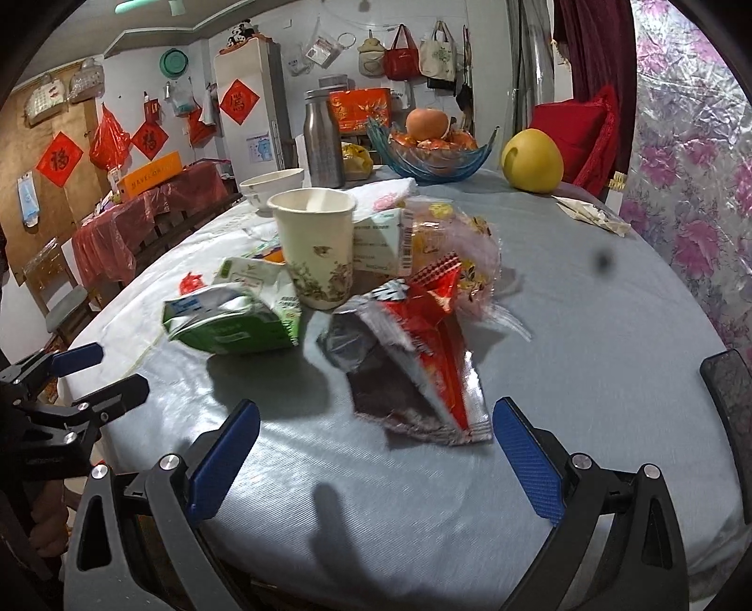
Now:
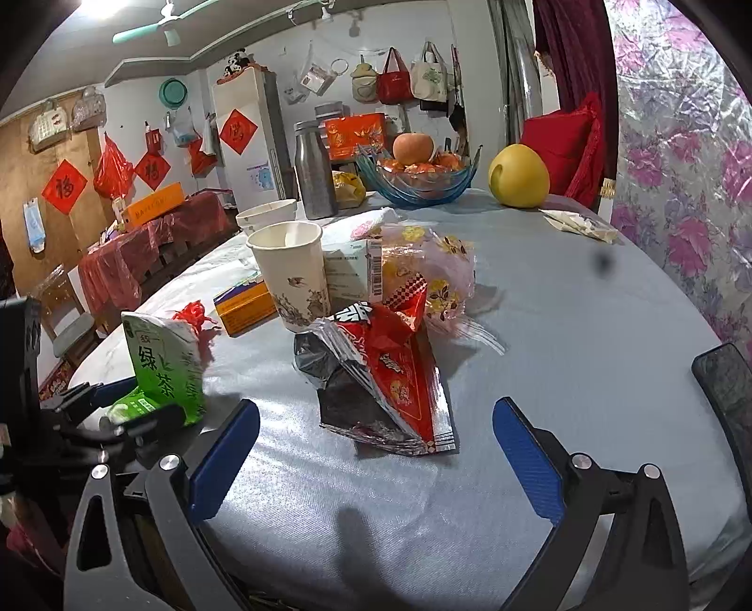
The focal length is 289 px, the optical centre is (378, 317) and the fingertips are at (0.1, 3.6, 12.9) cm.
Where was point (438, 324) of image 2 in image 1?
[465, 305]
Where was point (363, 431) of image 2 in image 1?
[397, 419]
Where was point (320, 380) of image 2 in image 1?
[351, 364]
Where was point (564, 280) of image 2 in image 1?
[581, 270]
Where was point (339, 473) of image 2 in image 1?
[369, 466]
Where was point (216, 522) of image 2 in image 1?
[232, 521]
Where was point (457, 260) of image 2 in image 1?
[485, 240]
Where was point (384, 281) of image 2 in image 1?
[413, 255]
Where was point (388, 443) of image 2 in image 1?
[422, 433]
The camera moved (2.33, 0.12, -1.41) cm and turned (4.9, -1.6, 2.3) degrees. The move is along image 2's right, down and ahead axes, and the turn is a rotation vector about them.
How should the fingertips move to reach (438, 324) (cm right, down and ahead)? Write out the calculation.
Match in image 1: (465, 305)
Lens distortion: small
With the camera's turn undone = (465, 305) rotated by (-4.9, 1.6, -2.3) degrees = (474, 326)
Disparity in x = 474 - 438 = 36 px
Pixels from centre = 474 - 378 = 96 px
Depth = (focal length · move right - pixels from centre · move ahead) / disparity = (289 · 2.33 - 96 · (-1.41)) / 36 = (673.37 - (-135.36)) / 36 = 808.73 / 36 = 22.5 cm
Right of the camera ≈ 4.8 cm
Down from the camera ≈ 0.6 cm
From the fingertips = (right, down, depth) - fingertips = (4.8, 0.6, 22.5) - (0.1, 3.6, 12.9) = (4.7, -3.0, 9.6) cm
Between the fingers? no
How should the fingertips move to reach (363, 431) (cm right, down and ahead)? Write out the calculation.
Match in image 1: (397, 419)
Lens distortion: small
With the camera's turn undone = (397, 419) rotated by (-4.9, 1.6, -2.3) degrees = (411, 447)
Disparity in x = 411 - 363 = 48 px
Pixels from centre = 411 - 378 = 33 px
Depth = (focal length · move right - pixels from centre · move ahead) / disparity = (289 · 2.33 - 33 · (-1.41)) / 48 = (673.37 - (-46.53)) / 48 = 719.9 / 48 = 15.0 cm
Right of the camera ≈ -0.8 cm
Down from the camera ≈ 6.3 cm
From the fingertips = (right, down, depth) - fingertips = (-0.8, 6.3, 15.0) - (0.1, 3.6, 12.9) = (-0.9, 2.7, 2.1) cm
Between the fingers? no
